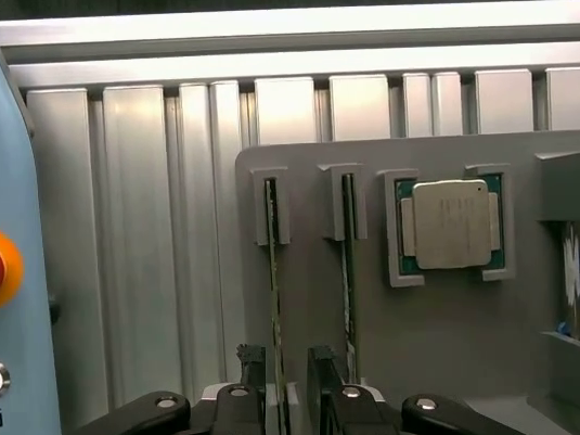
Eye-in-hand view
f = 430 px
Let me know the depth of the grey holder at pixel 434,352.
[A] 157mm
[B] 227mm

B

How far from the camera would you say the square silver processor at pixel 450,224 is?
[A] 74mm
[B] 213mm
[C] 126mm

B

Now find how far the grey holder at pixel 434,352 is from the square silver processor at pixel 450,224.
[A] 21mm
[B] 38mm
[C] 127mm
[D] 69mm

D

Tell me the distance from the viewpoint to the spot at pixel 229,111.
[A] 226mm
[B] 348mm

A

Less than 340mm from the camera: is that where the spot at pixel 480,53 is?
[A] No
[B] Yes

B

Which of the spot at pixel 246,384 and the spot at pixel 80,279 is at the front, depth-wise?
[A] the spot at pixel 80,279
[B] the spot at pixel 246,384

B

